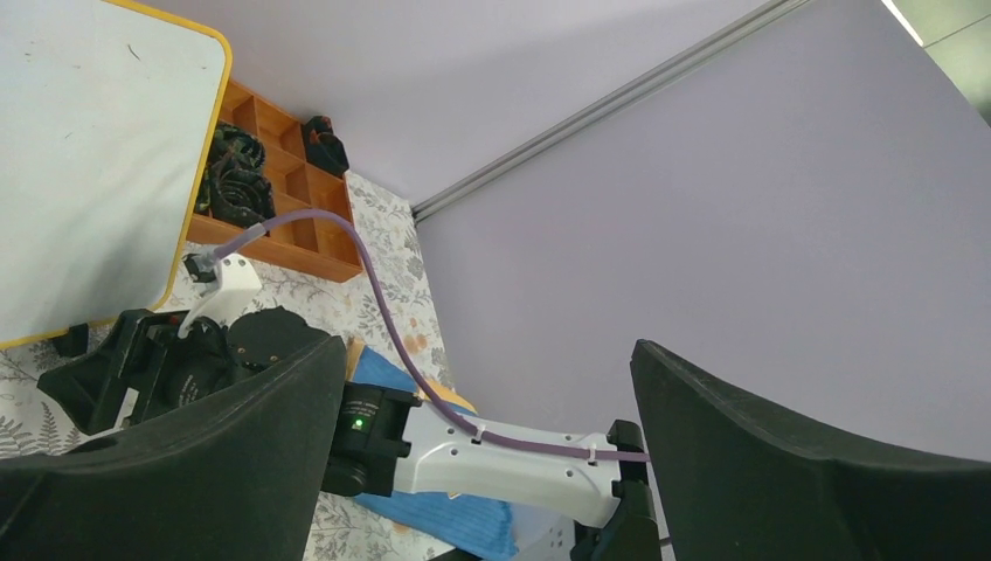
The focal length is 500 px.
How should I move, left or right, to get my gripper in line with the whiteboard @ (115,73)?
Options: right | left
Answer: left
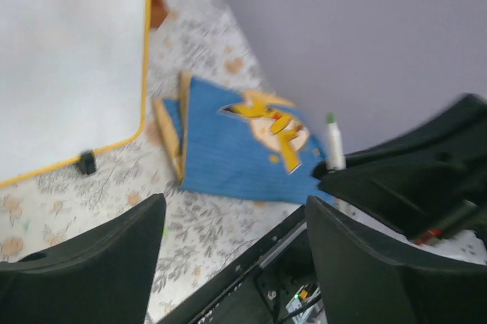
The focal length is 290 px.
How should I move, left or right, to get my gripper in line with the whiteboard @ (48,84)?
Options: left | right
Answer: left
